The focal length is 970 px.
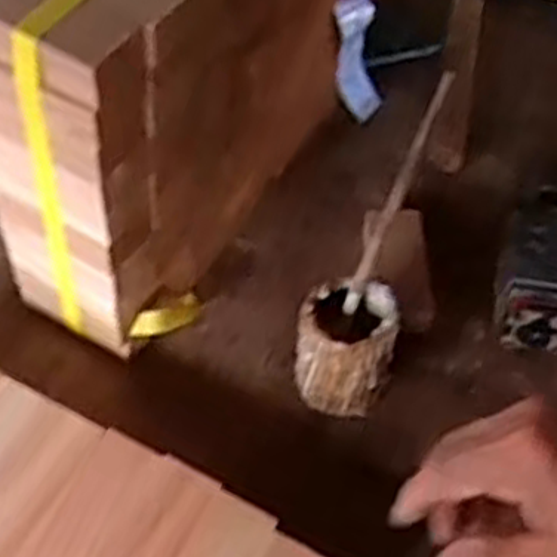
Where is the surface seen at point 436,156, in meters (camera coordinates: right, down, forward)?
(0.140, -0.108, 0.851)

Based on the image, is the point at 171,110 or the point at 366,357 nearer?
the point at 171,110

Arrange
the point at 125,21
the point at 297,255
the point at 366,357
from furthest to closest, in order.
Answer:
the point at 297,255, the point at 366,357, the point at 125,21

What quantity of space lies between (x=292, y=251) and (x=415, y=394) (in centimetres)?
16.4

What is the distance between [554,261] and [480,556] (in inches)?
12.67

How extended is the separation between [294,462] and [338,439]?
3.7 cm

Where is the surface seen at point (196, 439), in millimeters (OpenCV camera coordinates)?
(-61, 119, 733)

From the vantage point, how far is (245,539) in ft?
1.99

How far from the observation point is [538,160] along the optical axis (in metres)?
0.85

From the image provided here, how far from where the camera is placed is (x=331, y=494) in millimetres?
714

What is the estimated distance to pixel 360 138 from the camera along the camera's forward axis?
2.992ft

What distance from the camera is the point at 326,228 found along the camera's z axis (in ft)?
2.81

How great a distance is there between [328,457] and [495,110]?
382 mm

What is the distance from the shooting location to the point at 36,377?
754 millimetres

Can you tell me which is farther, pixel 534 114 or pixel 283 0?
pixel 534 114

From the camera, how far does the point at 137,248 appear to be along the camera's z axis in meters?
0.65

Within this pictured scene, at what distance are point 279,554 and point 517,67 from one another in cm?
55.8

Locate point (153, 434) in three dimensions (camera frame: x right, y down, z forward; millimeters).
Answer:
(-93, 115, 732)

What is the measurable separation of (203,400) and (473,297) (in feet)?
0.74

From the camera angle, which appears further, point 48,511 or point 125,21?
point 48,511

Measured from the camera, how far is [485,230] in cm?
79.1

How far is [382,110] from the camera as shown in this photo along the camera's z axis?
0.93m

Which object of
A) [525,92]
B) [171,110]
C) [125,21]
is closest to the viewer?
[125,21]
